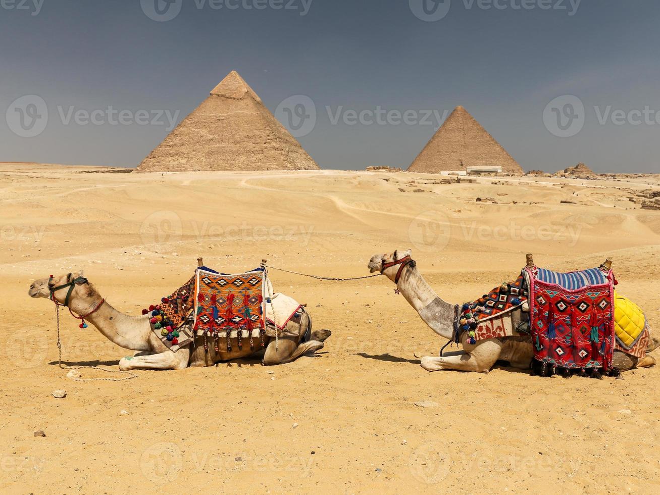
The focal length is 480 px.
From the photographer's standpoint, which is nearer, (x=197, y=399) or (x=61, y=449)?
(x=61, y=449)

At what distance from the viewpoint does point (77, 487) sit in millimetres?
2747

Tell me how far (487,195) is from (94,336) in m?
35.1

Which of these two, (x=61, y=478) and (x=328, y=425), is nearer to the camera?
(x=61, y=478)

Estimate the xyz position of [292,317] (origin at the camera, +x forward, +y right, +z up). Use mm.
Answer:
(4883, -382, -715)

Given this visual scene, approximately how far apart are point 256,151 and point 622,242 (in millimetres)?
64309

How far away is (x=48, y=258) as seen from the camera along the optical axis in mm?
11512

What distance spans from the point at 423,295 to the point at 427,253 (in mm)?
10858

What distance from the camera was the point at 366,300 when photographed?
857cm

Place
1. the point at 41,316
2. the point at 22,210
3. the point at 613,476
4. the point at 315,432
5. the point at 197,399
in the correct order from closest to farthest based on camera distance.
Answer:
the point at 613,476
the point at 315,432
the point at 197,399
the point at 41,316
the point at 22,210

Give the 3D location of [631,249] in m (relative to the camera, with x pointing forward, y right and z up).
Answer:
(12.08, 7.64, -0.04)

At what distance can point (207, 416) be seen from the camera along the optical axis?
3.66m

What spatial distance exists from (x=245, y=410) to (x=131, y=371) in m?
1.61

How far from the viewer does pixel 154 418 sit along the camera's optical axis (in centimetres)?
365

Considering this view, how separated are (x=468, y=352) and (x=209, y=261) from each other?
350 inches

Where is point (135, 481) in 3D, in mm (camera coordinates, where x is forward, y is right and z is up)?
(2811, -1147, -1374)

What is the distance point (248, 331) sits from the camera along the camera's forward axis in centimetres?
471

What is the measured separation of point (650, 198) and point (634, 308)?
1577 inches

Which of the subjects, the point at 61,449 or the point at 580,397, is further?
the point at 580,397

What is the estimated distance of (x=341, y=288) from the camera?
977 cm

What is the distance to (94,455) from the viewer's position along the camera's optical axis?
10.1 ft

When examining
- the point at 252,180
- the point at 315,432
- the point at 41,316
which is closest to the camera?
the point at 315,432

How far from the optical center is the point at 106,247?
45.1 ft
